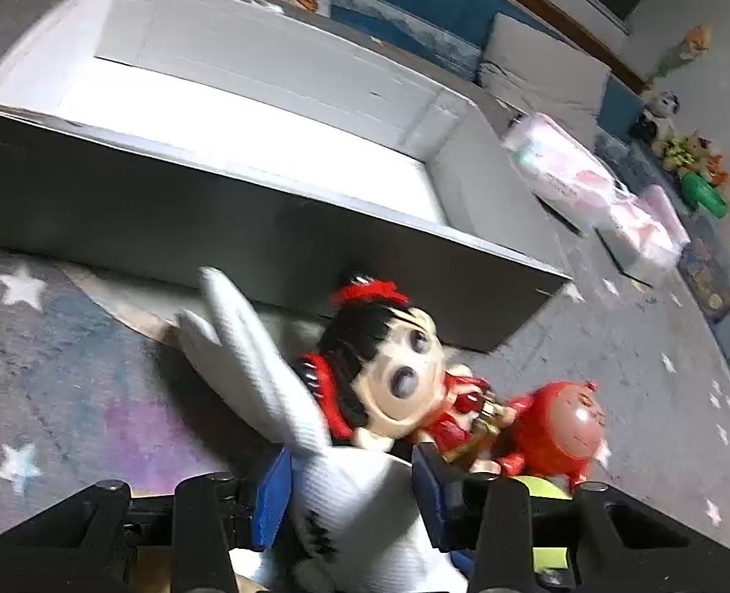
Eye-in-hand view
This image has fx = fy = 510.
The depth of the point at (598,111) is 1.96 metres.
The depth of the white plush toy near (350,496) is 0.15 metres.
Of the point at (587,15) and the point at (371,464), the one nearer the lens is the point at (371,464).
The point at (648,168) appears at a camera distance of 2.06 metres.
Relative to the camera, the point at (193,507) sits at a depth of 0.08 metres.
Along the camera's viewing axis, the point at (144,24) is 0.28 metres out.
